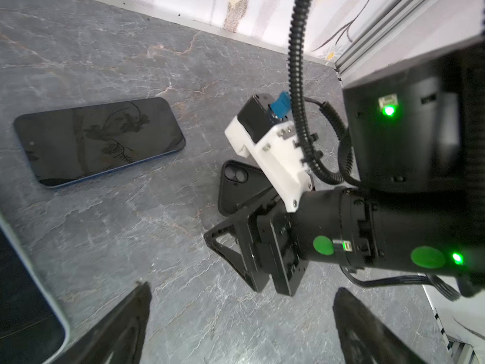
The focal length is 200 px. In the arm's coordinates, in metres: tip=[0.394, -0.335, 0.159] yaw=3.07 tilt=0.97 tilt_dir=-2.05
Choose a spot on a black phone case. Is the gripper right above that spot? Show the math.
Black phone case: pixel (235, 189)
Going straight down, the gripper lands at: (169, 282)
Offset right in the image ≈ 0.076 m
Offset up in the image ≈ 0.110 m
Image right, in the arm's axes = (cos(yaw), sin(yaw)) = (cos(3.07), sin(3.07)) = (-0.997, 0.072)
Image up, in the arm's axes = (-sin(yaw), cos(yaw)) = (-0.072, -0.997)
Move = offset right · image right + offset up · image up = 0.076 · (-0.997, 0.072) + 0.110 · (-0.072, -0.997) = (-0.084, -0.104) m
New position = tip + move = (0.394, -0.335) + (-0.084, -0.104) = (0.310, -0.439) m
Distance to move = √((-0.084)² + (-0.104)²) = 0.134 m
Lined up (within 0.02 m)? 0.134 ≥ 0.02, so no
